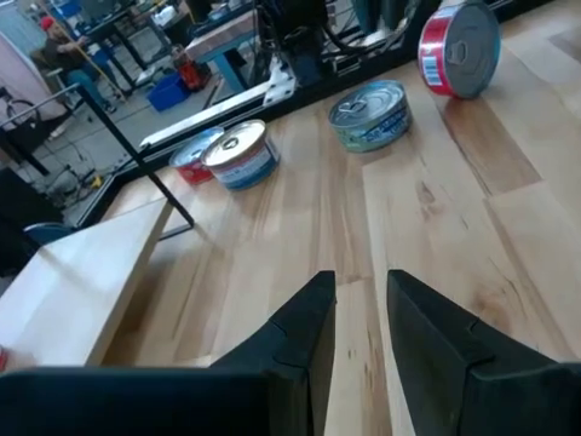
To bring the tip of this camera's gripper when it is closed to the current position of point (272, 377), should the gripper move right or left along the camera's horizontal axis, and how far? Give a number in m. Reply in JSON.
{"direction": "left", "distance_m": 0.023}

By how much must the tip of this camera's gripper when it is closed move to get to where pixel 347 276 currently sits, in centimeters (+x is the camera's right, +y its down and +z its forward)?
(2.2, 2.4, 18.1)

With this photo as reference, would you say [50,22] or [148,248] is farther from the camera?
[50,22]

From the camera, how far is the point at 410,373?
81 millimetres

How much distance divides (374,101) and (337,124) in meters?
0.047

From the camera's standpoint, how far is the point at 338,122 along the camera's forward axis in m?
0.407

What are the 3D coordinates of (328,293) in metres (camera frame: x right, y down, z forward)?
(0.009, 0.017, 0.087)

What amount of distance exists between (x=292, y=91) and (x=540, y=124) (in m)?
0.348

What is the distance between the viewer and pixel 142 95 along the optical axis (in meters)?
5.239

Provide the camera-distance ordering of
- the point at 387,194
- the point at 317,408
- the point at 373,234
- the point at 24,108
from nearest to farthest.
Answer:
the point at 317,408
the point at 373,234
the point at 387,194
the point at 24,108

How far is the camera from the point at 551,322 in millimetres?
193

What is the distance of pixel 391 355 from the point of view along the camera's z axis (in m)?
0.226

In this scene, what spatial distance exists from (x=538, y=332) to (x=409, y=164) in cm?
19.3

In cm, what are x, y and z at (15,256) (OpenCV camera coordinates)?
(-200.2, 28.0, 305.6)

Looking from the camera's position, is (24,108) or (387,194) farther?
(24,108)

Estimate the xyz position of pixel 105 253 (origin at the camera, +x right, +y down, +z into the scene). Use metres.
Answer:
(-0.183, 0.036, 0.410)

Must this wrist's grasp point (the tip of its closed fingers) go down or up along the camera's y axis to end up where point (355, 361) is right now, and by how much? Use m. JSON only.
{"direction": "down", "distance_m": 0.067}

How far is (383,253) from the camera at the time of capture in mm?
288

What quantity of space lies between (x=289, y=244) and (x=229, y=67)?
146.5 cm

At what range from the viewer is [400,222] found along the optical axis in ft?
0.993

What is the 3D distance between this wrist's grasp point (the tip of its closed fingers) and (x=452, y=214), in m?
0.201

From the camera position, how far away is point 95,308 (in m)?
0.342

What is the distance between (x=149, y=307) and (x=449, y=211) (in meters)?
0.286

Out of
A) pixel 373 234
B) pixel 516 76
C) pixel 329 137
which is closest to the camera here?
pixel 373 234

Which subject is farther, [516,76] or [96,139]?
[96,139]

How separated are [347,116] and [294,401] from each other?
0.389 m

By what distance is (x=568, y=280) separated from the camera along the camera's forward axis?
8.02 inches
